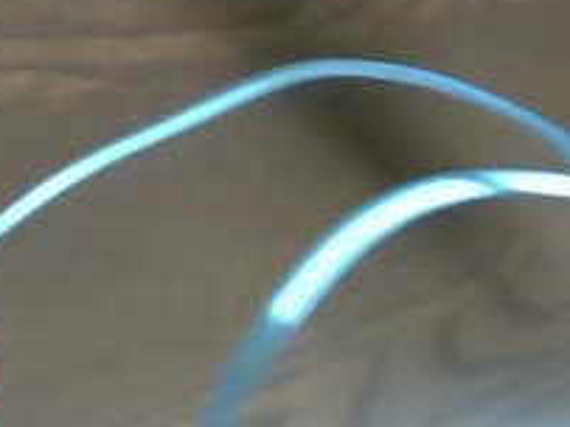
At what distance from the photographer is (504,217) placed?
24.88 inches

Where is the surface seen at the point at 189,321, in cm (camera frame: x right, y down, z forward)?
(-4.6, 5.1, 43.2)

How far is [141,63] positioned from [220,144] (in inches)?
2.31

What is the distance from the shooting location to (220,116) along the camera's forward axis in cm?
47.5

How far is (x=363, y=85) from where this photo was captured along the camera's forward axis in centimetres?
56.2

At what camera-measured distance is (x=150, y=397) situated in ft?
1.335

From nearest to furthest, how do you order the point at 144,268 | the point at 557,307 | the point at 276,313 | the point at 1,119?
the point at 1,119 → the point at 144,268 → the point at 276,313 → the point at 557,307

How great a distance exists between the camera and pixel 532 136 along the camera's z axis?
0.682m

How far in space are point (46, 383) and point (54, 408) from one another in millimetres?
11

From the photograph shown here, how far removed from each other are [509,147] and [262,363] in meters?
0.287

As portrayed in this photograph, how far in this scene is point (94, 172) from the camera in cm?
41.2

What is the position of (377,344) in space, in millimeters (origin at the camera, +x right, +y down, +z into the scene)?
(50, 73, 517)

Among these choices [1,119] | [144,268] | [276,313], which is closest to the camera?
[1,119]

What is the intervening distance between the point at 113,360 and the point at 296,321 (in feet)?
0.376

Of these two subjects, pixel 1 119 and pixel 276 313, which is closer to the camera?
pixel 1 119

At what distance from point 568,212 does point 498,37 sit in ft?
0.449

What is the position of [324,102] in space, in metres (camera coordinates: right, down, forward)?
(0.021, -0.064, 0.534)

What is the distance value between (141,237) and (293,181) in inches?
4.28

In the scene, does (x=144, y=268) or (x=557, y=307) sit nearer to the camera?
(x=144, y=268)

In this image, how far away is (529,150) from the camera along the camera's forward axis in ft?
2.210

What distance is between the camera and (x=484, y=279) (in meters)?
0.600

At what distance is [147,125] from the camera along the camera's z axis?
441 millimetres
